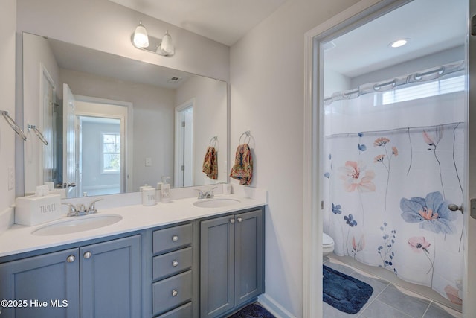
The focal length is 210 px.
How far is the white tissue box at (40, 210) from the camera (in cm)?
116.6
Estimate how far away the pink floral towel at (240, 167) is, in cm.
191.8
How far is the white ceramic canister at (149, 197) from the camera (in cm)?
165.1
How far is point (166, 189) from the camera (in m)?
1.746
